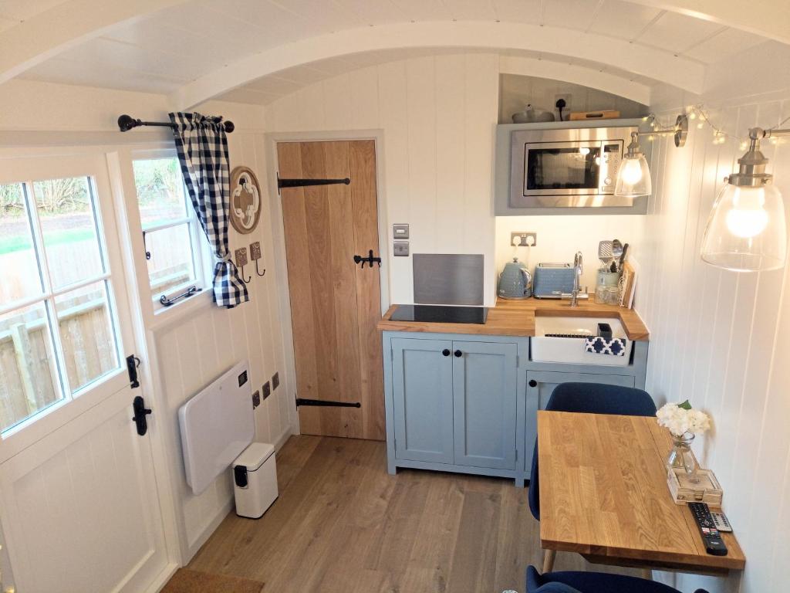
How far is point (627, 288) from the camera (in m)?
3.38
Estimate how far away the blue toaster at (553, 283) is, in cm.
359.2
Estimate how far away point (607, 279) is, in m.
3.47
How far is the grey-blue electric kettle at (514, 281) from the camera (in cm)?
364.8
